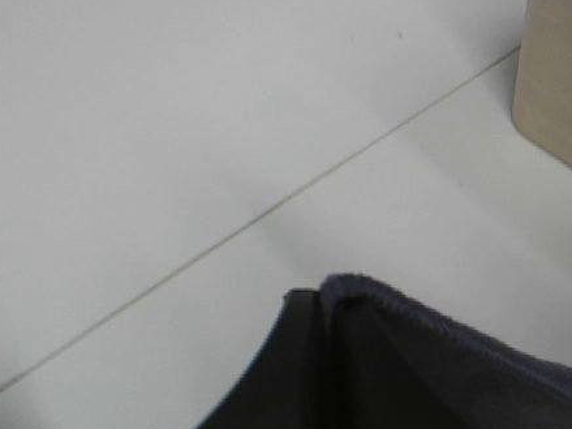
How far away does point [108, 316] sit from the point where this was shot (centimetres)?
54.2
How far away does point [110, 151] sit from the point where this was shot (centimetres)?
63.9
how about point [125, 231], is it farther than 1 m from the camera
Nope.
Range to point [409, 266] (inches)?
20.9
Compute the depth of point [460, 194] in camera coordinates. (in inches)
22.1
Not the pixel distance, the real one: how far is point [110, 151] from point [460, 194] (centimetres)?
33.8
